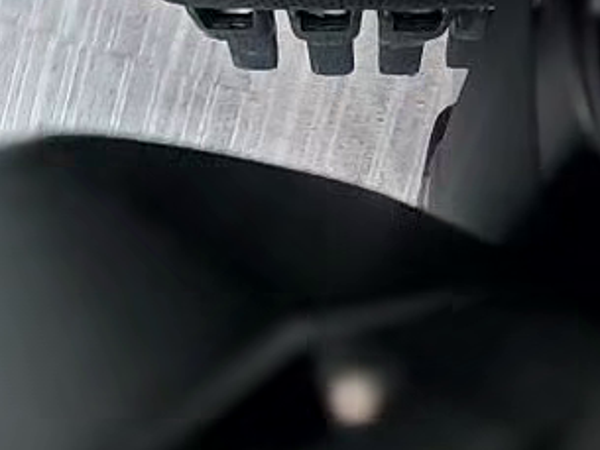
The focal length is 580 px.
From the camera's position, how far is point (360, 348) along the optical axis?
0.218 ft

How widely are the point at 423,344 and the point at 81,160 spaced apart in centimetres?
5.9

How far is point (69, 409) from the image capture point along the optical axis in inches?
2.56

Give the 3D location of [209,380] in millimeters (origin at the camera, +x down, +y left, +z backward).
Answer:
(17, 10, -67)

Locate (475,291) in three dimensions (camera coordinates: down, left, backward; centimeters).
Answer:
(0.7, -1.9, -6.1)

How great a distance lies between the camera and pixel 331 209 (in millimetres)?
84

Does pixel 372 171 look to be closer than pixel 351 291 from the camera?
No

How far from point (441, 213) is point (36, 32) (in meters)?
0.746

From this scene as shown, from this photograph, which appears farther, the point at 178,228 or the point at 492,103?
the point at 178,228

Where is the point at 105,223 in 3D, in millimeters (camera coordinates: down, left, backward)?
(0, 26, -82)

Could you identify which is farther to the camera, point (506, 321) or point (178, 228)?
point (178, 228)

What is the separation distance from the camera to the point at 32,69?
0.710 m

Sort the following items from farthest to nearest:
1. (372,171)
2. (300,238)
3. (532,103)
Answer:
(372,171) → (300,238) → (532,103)

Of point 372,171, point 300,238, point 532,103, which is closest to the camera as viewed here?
point 532,103

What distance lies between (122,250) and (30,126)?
71.4 cm

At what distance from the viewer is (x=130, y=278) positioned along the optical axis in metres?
0.076

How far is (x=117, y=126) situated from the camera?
68.9 cm

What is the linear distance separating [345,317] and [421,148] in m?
0.552

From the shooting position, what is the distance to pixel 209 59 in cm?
65.2

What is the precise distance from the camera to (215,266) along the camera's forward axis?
77mm

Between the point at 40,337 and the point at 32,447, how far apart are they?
1.3 centimetres

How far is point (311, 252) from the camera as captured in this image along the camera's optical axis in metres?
0.075

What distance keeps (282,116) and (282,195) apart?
22.04 inches
